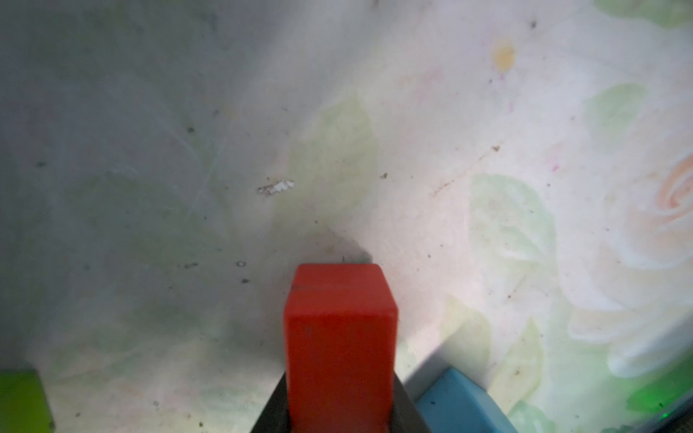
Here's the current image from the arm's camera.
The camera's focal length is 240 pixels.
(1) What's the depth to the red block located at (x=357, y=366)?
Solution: 6.5 cm from the camera.
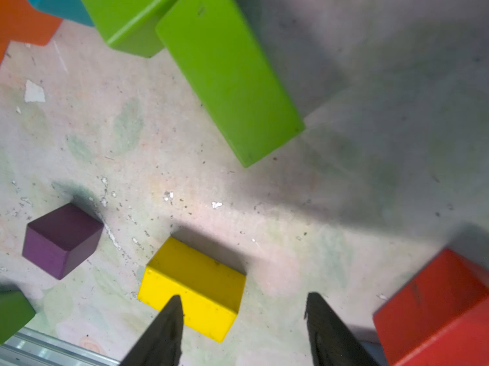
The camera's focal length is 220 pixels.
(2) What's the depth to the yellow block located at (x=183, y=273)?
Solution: 13.0 cm from the camera.
